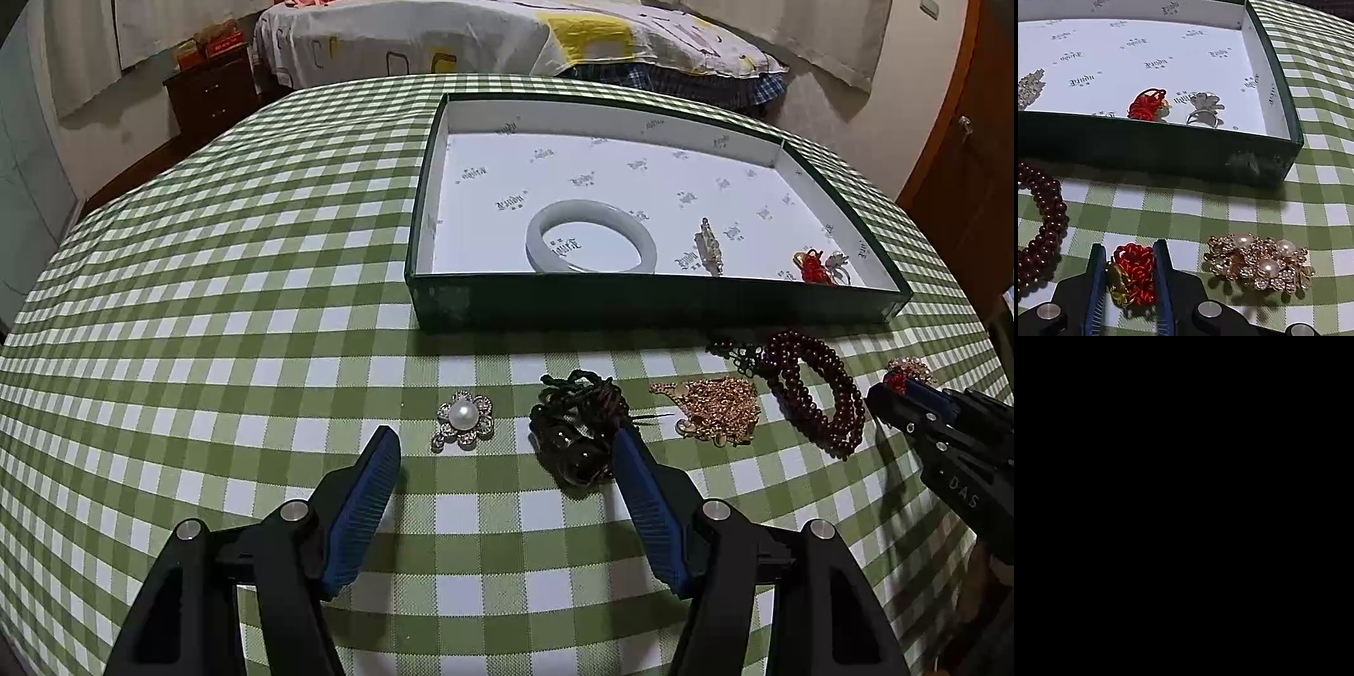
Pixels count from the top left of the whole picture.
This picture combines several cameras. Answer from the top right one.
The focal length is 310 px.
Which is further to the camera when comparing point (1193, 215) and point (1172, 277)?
point (1193, 215)

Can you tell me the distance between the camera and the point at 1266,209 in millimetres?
152

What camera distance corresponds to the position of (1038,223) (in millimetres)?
130

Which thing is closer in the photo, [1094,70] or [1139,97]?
[1139,97]

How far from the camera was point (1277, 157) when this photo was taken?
142mm

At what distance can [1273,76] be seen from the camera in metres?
0.189

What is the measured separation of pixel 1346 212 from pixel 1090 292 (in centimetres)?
14.3

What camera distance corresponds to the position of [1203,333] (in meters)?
0.071

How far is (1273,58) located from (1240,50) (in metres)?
0.076

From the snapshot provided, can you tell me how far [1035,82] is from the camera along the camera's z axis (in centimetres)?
19.2

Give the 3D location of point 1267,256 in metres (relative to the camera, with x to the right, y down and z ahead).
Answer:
(0.034, 0.035, 0.119)

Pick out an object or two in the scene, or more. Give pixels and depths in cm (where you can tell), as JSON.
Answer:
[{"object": "flower ring", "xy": [1205, 108]}, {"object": "pearl-and-gold brooch", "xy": [1260, 262], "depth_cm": 11.5}, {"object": "red knotted ornament", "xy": [1133, 274], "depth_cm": 10.7}]

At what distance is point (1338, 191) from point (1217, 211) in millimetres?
78

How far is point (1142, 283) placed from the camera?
10.8cm

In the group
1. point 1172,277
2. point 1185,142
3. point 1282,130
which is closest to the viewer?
point 1172,277

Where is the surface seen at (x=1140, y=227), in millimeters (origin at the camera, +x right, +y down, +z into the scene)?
(-21, 27, 137)

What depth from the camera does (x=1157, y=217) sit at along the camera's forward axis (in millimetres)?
142

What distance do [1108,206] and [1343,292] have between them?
124 mm
